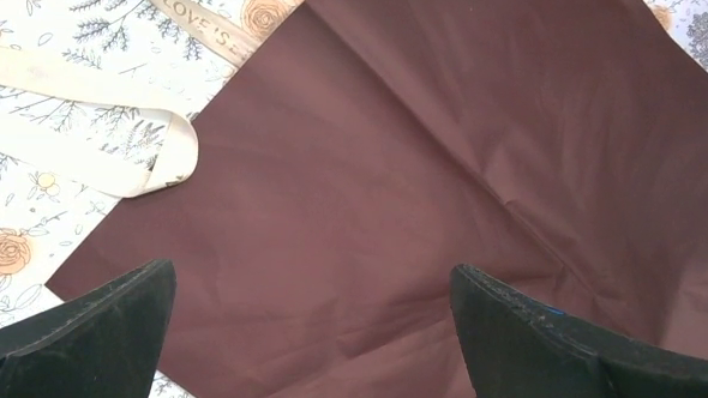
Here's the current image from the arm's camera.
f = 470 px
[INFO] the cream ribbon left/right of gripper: left
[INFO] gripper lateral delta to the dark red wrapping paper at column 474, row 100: right: 136 mm
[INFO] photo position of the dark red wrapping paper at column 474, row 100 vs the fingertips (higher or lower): higher
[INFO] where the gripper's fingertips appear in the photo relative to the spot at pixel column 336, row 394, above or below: above
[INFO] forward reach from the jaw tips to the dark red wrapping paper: 251 mm
